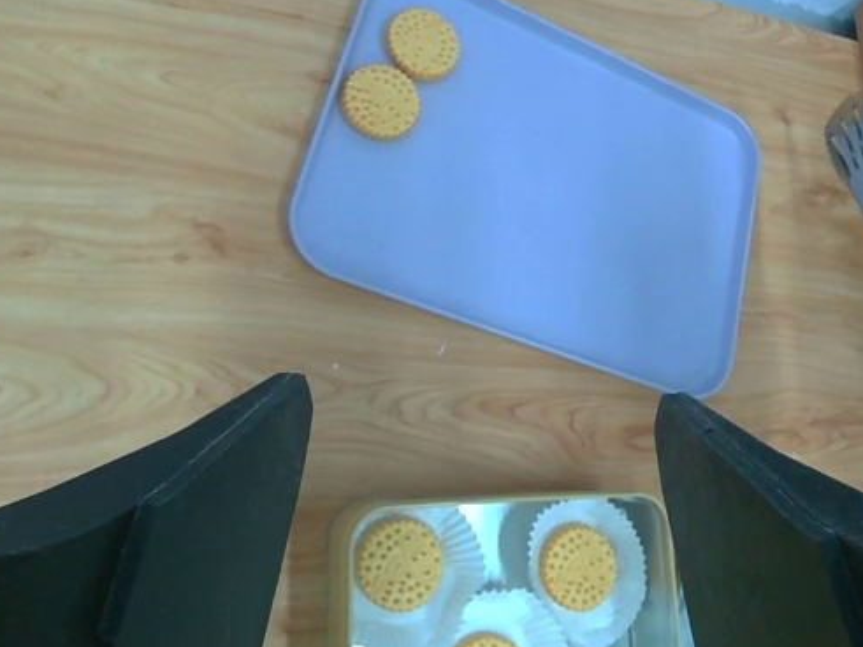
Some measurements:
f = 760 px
Should a claim that the cookie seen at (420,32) takes up less space than the purple tray seen at (549,217) be corrected?
Answer:
No.
Which would need the smaller protective sleeve, the cookie or the purple tray seen at (549,217)?
Answer:
The cookie.
